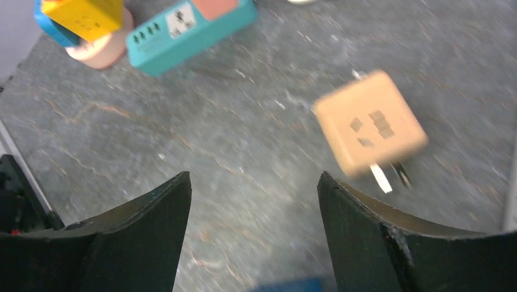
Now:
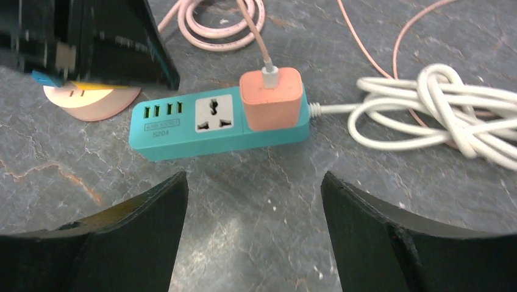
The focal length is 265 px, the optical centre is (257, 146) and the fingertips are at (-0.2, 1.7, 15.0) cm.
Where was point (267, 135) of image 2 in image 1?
[222, 22]
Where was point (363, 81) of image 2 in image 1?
out of view
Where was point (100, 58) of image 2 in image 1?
out of view
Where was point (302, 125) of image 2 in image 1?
[245, 2]
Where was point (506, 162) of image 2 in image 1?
out of view
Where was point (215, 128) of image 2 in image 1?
[184, 30]
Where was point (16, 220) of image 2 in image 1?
[83, 145]
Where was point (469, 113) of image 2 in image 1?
out of view
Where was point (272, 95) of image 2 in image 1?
out of view
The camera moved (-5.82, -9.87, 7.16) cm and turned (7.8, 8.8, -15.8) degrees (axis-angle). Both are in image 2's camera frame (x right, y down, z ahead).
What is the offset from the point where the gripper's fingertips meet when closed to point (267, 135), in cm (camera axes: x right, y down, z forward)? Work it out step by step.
Match in image 1: (222, 22)
Lens distortion: small
Corrected for the turn = (222, 22) rotated by (-7.8, -8.8, 15.8) degrees = (213, 51)
Shift in y = 51 − 135 = -84 px
Pixels from centre = 51 − 146 = -95 px
Depth = (focal length × move down − pixels from centre × move ahead) / shift = (265 × (-9.87) − (-95) × 7.16) / (-84) = (-2615.55 − (-680.2)) / (-84) = -1935.35 / (-84) = 23.0 cm
Right of the camera = (x − centre x) × depth / focal length = (267 − 257) × 23.0 / 265 = 0.9 cm
Down from the camera = (y − centre y) × depth / focal length = (135 − 146) × 23.0 / 265 = -1.0 cm
From the fingertips = (right, down, depth) − fingertips = (0.9, -1.0, 23.0) − (-0.2, 1.7, 15.0) = (1.1, -2.7, 8.0) cm
Is that point where the fingertips would close? no
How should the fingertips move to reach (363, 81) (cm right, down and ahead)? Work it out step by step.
Match in image 1: out of view, so can't triangulate
Depth ≈ 23.4 cm
Right of the camera = (x − centre x) × depth / focal length = (363 − 257) × 23.4 / 265 = 9.4 cm
Down from the camera = (y − centre y) × depth / focal length = (81 − 146) × 23.4 / 265 = -5.7 cm
From the fingertips = (right, down, depth) − fingertips = (9.4, -5.7, 23.4) − (-0.2, 1.7, 15.0) = (9.6, -7.4, 8.4) cm
Is that point where the fingertips would close? no
